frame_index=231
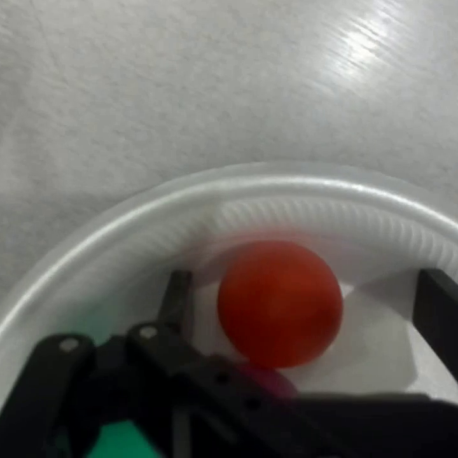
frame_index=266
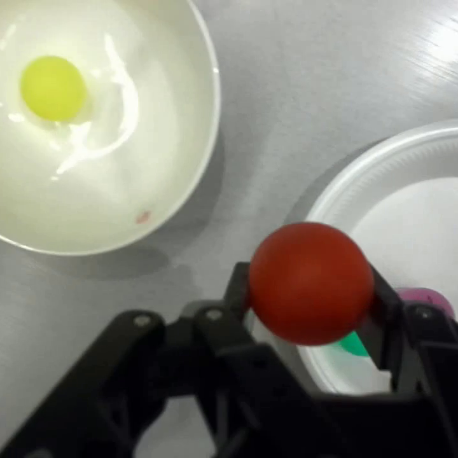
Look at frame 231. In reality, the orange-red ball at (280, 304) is 4.3 centimeters wide.
